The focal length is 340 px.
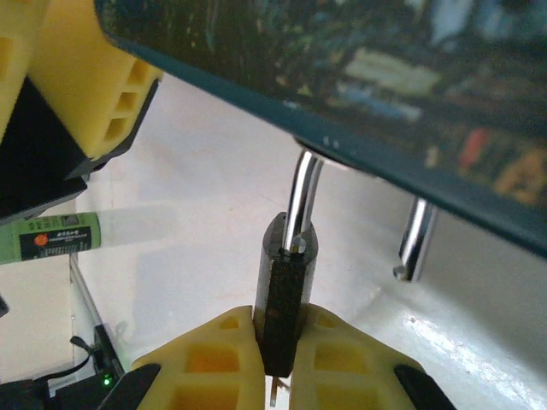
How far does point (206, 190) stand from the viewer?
203 mm

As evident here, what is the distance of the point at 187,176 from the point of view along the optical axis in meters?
0.220

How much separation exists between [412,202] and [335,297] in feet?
0.164

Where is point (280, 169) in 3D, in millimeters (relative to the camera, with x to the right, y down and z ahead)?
(4, -15, 149)

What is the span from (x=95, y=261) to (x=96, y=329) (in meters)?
0.094

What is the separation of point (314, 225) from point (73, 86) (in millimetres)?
100

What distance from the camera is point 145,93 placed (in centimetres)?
11.9

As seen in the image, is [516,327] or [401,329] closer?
[516,327]

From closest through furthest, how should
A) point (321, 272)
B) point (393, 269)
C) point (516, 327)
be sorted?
1. point (516, 327)
2. point (393, 269)
3. point (321, 272)

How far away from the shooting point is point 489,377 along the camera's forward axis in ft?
0.300

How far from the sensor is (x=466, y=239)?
0.304 ft

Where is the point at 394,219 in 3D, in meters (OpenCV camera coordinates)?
(0.040, 0.005, 0.109)

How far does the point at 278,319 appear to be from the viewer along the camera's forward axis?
2.93 inches

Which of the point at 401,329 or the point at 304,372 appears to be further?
the point at 401,329

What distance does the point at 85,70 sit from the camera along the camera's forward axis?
0.107 m

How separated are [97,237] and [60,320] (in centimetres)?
36.6

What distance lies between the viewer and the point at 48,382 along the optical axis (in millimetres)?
395

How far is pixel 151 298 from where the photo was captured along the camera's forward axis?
0.300 meters

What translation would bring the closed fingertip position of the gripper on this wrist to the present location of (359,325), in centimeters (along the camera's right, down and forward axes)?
(3.1, 1.1, 3.0)

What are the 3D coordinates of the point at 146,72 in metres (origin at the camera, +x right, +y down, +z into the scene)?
(-0.042, -0.045, 0.114)

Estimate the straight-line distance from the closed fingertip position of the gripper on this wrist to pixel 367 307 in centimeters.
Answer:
4.3

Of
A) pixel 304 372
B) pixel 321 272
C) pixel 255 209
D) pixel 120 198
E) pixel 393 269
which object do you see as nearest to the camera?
pixel 304 372

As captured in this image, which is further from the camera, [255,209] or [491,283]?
[255,209]

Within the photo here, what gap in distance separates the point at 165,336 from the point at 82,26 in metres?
0.248

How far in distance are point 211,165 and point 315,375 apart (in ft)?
0.496

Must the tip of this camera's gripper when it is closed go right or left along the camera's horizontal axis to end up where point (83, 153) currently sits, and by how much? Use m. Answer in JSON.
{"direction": "left", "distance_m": 0.068}

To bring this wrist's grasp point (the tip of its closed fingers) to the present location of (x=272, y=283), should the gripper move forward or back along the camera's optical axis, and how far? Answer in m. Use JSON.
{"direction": "back", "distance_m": 0.021}
